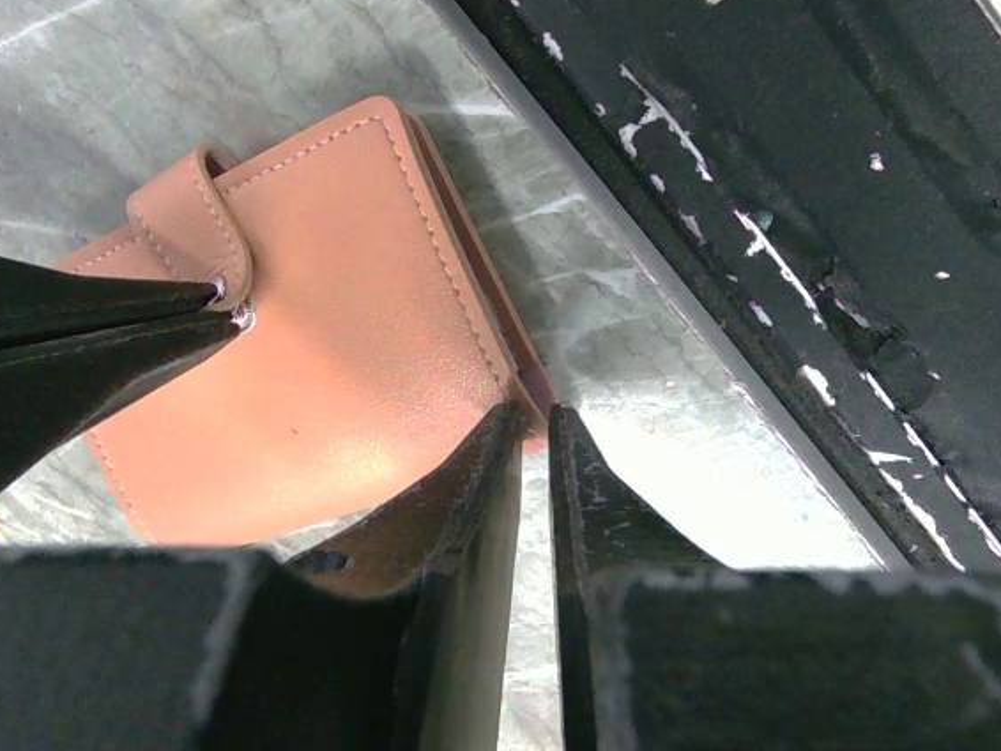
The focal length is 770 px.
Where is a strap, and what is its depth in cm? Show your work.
Location: (179, 212)
Edge pixels: (168, 169), (251, 284)
Apparent size = sqrt((251 - 168)**2 + (284 - 169)**2) = 142 px
Actual size ~ 2.9 cm
Distance from the camera = focal length * actual size / apparent size = 770 * 2.9 / 142 = 15.7 cm
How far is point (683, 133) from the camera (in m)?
0.141
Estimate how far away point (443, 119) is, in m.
0.151
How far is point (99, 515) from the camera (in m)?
0.210
